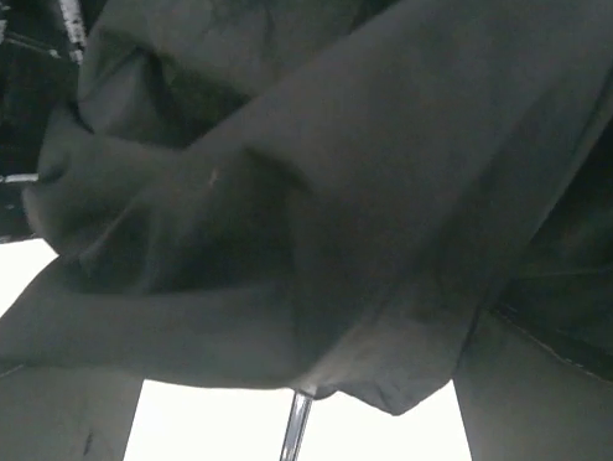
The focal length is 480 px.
Relative to the camera, pixel [325, 425] sits at a depth of 0.242 m.
Pixel [325, 425] lies at a distance from pixel [264, 426] of about 0.032 m.
Looking through the camera, pixel [170, 425] is about 0.259 m away.
The camera sees pixel [139, 452] at a depth of 0.272 m.
